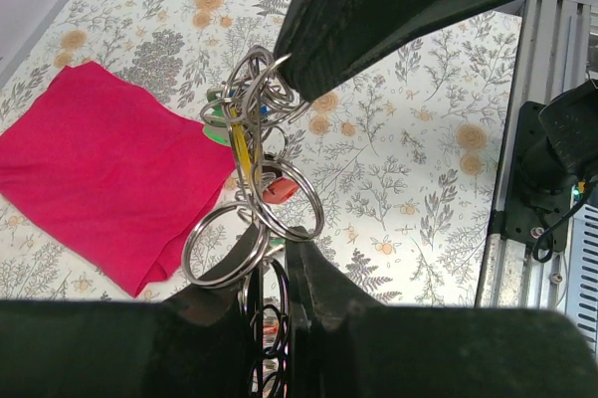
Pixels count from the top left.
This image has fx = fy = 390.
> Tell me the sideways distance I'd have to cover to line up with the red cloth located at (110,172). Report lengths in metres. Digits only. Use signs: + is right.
-0.213
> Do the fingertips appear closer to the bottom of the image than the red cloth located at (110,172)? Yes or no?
Yes.
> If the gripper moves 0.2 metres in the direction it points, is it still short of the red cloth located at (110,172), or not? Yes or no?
Yes.
